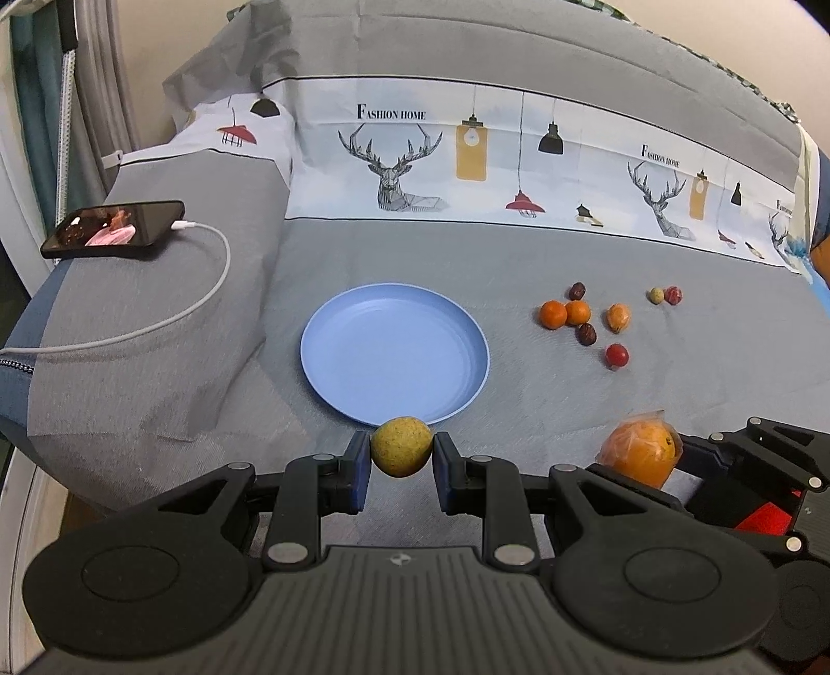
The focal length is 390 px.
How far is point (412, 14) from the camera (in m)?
0.493
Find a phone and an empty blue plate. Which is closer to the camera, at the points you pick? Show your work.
Phone: pixel (114, 229), depth ≈ 27.0 cm
Empty blue plate: pixel (395, 351), depth ≈ 41.8 cm
Compare the depths: 27.0 < 41.8
Closer: phone
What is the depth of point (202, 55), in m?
0.517
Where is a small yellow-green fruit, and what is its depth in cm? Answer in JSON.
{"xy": [401, 447], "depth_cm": 13.4}
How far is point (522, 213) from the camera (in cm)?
65.3
